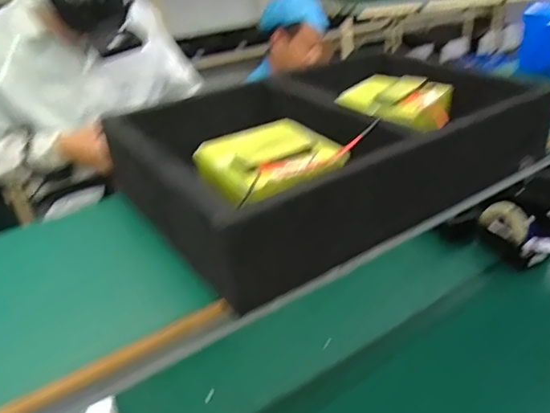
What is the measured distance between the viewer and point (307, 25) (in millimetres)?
1782

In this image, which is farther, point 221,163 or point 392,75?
point 392,75

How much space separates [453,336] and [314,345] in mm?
360

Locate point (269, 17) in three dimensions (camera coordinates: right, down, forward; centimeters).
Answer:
(-1.9, -67.6, 179.9)

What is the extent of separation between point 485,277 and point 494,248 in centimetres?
8.3

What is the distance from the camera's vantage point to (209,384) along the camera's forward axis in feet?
3.338

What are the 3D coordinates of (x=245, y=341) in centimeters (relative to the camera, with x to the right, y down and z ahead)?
(-6.1, 28.3, 105.6)

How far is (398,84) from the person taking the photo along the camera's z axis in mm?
832

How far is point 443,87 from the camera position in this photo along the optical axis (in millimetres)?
824

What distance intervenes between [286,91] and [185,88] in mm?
725

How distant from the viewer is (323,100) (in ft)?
2.433

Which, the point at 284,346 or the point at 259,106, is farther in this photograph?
the point at 284,346

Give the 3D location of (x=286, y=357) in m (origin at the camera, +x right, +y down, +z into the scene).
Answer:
(0.025, 0.322, 1.073)

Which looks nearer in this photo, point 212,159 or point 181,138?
point 212,159

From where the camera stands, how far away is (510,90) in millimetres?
784

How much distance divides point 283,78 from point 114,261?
0.414 m

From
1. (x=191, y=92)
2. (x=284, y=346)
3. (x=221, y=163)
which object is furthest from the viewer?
(x=191, y=92)

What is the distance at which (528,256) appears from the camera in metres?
1.266

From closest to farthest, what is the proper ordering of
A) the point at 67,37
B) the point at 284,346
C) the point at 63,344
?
the point at 63,344 → the point at 284,346 → the point at 67,37

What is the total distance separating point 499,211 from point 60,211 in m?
1.118

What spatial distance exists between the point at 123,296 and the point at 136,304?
26 millimetres

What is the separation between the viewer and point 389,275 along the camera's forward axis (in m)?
1.189

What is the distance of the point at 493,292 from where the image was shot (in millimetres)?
1292
